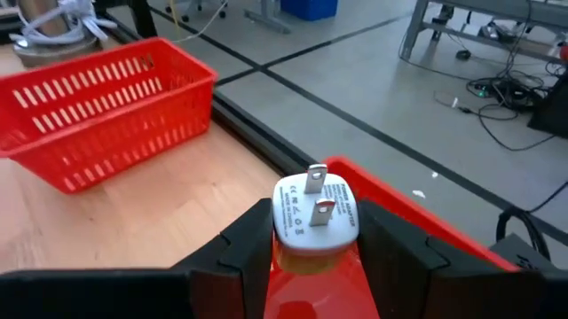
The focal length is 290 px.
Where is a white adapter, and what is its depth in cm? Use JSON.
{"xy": [314, 204], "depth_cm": 9.2}
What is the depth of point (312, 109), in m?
1.901
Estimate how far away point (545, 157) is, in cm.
160.8
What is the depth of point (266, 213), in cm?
9.1
